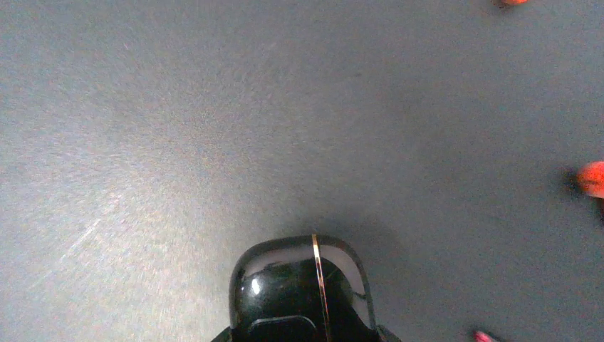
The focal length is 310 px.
Question: From the camera, how far is the spot at pixel x=288, y=219? Use cm. Digits only.
Answer: 13.2

Question: How far does the spot at pixel x=513, y=100 lie from the point of view of this shot? Use cm. Digits only.
Answer: 14.1

Question: Estimate the distance between the camera and the spot at pixel x=202, y=239. Use cm. Digits only.
Answer: 12.9

Question: Looking at this photo, what's the depth of the spot at pixel x=365, y=95? Use cm. Digits only.
Answer: 13.7

Question: what is distance between the spot at pixel x=202, y=239 and the spot at pixel x=491, y=153
Use cm. Digits only.
Answer: 13.3

Question: Find the distance between the spot at pixel x=323, y=229 and the spot at pixel x=513, y=100. Use cm. Digits only.
Answer: 10.6

Question: What distance is the spot at pixel x=534, y=289 from the camera at? Use cm. Digits only.
Answer: 13.6

